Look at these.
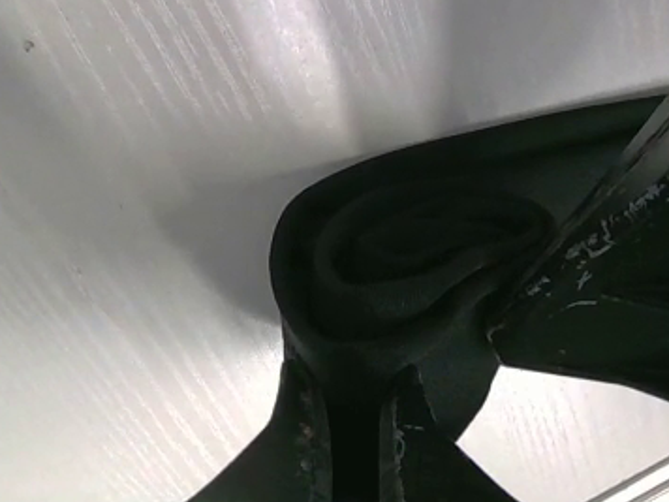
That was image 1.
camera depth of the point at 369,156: 16.6 centimetres
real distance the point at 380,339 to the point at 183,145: 5.7 centimetres
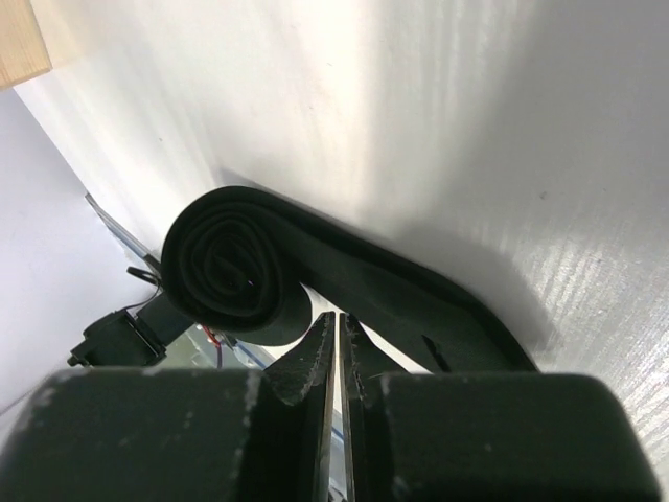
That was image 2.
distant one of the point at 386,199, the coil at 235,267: the coil at 235,267
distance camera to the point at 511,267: 11.9 centimetres
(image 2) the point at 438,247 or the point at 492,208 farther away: the point at 438,247
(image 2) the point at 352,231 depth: 17.0 centimetres
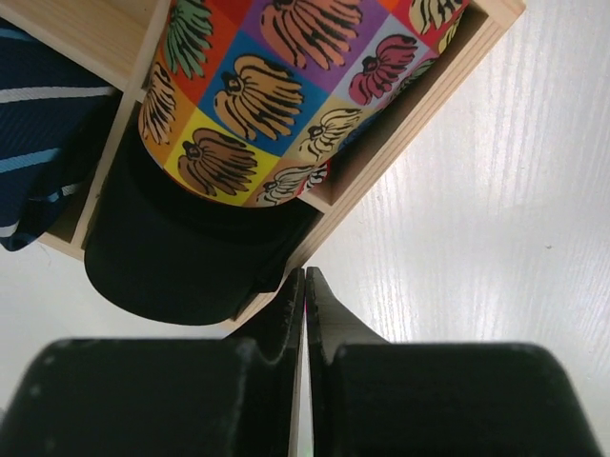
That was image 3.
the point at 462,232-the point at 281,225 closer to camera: the point at 281,225
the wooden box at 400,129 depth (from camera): 11.3 centimetres
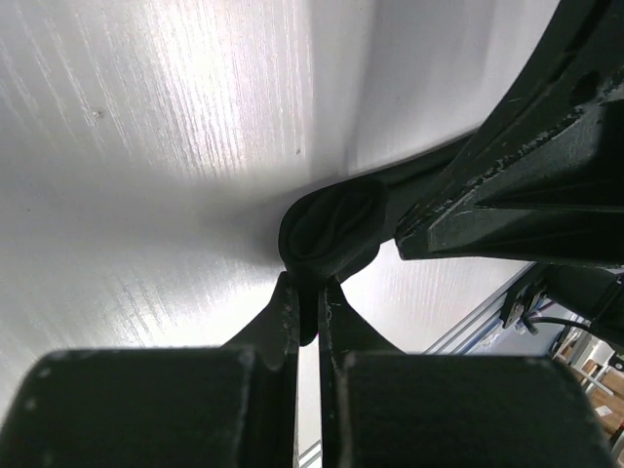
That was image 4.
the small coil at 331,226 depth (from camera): 15.0 centimetres
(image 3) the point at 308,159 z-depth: 9.6 centimetres
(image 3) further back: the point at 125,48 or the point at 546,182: the point at 546,182
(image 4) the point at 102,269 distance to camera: 11.9 centimetres
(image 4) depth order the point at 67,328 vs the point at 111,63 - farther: the point at 67,328
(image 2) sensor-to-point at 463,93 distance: 9.4 centimetres
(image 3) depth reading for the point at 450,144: 17.4 centimetres
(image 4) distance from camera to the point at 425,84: 17.6 centimetres
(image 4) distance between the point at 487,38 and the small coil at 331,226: 13.2 centimetres
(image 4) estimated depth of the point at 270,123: 13.3 centimetres
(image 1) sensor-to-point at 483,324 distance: 14.9 centimetres
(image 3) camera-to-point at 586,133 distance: 16.7 centimetres
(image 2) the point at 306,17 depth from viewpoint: 11.4 centimetres
